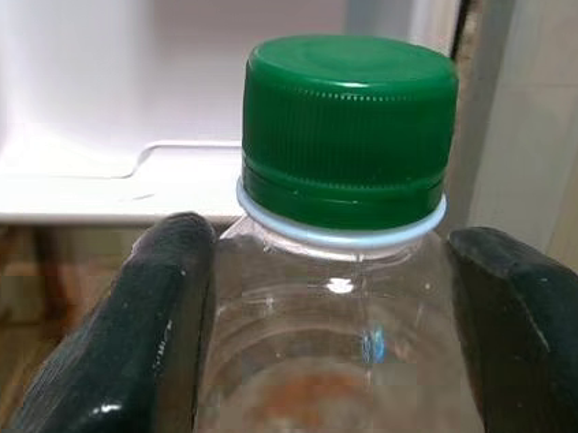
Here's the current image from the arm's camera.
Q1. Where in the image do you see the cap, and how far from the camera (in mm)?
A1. (349, 127), 67 mm

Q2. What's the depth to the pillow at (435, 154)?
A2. No pillow visible

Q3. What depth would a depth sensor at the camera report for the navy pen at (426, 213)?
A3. Not visible

